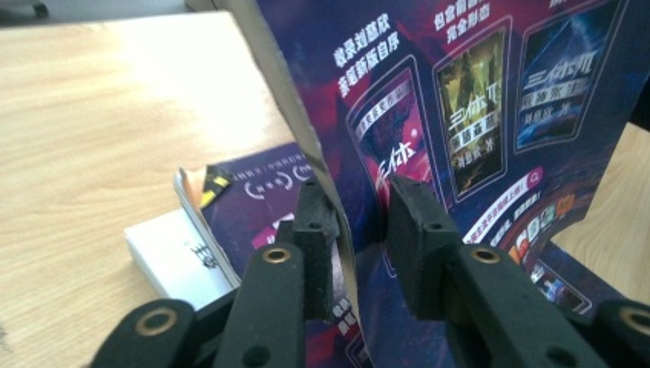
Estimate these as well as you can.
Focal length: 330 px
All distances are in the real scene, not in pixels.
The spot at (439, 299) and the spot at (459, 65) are 0.069 m apart.
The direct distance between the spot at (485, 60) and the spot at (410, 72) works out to 0.032 m.
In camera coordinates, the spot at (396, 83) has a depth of 0.091 m.
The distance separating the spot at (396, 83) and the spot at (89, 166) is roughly 0.210 m.
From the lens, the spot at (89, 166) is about 0.213 m away.
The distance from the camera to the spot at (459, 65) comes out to 0.100 m.
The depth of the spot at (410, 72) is 0.093 m.
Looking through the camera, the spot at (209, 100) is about 0.290 m away.
